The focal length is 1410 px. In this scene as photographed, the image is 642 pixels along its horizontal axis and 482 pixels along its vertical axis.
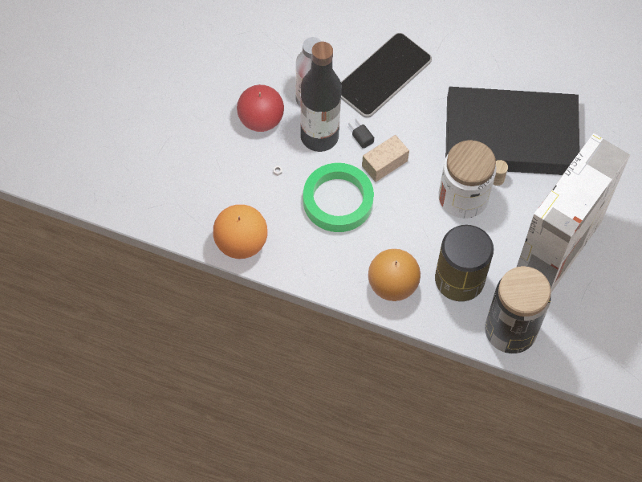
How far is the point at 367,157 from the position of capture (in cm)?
212.8

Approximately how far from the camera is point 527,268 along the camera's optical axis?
192.7cm

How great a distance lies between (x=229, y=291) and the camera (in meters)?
2.908

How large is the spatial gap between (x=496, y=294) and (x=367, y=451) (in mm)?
907

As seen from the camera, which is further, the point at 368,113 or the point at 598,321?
the point at 368,113

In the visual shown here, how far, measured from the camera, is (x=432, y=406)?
2803 millimetres

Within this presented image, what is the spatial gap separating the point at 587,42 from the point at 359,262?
544 millimetres

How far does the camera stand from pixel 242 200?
213.1 cm

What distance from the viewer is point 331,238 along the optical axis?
2.105m

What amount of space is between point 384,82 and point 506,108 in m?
0.197

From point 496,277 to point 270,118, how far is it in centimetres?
41.6

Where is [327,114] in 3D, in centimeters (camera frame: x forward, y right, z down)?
(207.7, 0.9, -18.6)

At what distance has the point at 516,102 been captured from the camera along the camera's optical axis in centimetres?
217.9

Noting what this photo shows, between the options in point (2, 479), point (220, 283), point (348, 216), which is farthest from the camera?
point (220, 283)

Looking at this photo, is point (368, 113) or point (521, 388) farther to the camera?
point (521, 388)

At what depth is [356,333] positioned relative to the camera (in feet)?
9.416

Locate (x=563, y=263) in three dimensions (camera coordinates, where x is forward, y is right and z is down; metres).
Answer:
(1.994, 0.344, 0.032)
